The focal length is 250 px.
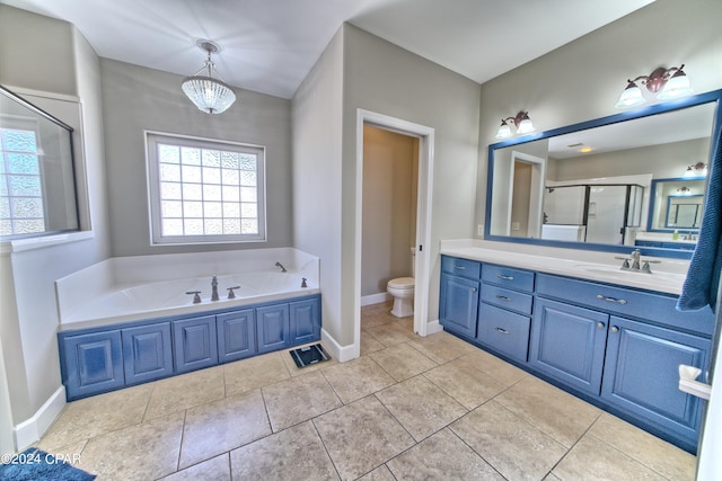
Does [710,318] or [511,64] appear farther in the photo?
[511,64]

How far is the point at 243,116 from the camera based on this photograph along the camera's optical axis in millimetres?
3004

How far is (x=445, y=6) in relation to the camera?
1789 mm

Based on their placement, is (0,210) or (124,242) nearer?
(0,210)

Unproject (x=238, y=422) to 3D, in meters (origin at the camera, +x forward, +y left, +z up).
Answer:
(1.57, 0.75, -1.13)

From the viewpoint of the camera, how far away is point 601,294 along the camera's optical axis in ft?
5.43

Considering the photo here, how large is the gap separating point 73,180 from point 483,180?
3783 millimetres

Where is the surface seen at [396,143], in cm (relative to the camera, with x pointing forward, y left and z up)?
(362, -51, 138)

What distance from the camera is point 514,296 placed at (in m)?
2.12

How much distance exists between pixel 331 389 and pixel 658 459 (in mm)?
1894

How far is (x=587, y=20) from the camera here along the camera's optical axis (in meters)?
1.89

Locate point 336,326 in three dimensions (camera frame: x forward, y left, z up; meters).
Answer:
(2.26, 0.22, -0.76)

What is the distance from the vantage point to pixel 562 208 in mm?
2262

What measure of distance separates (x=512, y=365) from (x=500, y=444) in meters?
0.90

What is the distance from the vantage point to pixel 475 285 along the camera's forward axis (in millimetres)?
2428

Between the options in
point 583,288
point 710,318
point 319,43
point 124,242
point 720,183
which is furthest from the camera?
point 124,242

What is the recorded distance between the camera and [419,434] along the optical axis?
1.50m

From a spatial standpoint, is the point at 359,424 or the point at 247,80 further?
the point at 247,80

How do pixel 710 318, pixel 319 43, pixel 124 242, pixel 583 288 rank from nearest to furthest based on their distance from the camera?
pixel 710 318, pixel 583 288, pixel 319 43, pixel 124 242

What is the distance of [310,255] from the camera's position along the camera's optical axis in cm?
278

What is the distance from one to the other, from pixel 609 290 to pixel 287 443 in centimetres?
218

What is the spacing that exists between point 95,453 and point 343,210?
6.65 ft

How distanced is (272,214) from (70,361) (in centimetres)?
212
